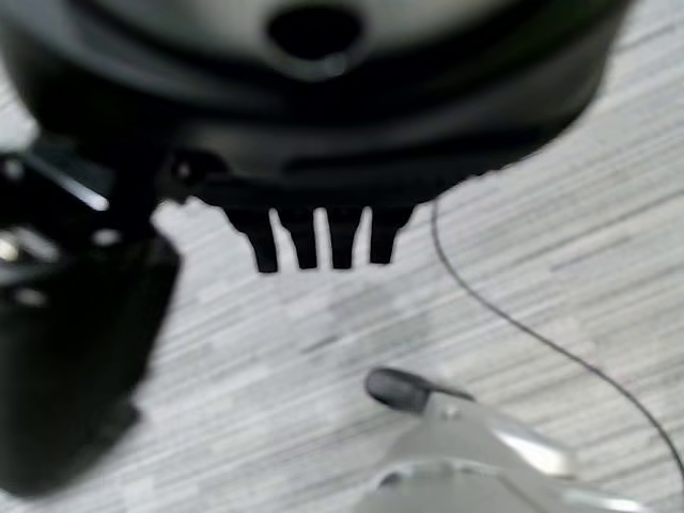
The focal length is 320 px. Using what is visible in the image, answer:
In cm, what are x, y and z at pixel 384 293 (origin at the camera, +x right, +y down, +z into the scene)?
(8.8, 5.2, 65.6)

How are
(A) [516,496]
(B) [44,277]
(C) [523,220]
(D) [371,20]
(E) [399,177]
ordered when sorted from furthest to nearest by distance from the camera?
1. (C) [523,220]
2. (A) [516,496]
3. (B) [44,277]
4. (E) [399,177]
5. (D) [371,20]

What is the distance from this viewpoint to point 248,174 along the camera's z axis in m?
0.07

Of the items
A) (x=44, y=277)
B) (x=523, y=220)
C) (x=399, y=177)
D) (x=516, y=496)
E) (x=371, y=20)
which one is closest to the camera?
(x=371, y=20)

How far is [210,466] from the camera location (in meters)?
0.69

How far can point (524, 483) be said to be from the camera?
0.17 m

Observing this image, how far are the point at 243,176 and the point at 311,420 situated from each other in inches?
26.91

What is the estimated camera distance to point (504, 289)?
24.07 inches

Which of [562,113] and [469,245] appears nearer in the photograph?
[562,113]

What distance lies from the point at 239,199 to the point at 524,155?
64 mm

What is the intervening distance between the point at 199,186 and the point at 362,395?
2.113 feet

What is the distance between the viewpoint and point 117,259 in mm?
105

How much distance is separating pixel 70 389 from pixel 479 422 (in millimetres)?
270

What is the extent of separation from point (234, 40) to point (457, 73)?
32 millimetres

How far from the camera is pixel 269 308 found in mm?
699

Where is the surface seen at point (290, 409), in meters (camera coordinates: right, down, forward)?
(-0.106, 0.297, 0.674)

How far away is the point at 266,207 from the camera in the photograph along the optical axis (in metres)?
0.08

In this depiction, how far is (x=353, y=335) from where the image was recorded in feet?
2.18

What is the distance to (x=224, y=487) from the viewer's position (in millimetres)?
685

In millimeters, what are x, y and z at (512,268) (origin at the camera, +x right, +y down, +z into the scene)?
(325, 2, 611)

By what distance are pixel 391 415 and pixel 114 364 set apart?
0.60 metres

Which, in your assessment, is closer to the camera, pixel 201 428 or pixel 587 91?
pixel 587 91

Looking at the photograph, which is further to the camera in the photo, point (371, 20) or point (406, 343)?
point (406, 343)
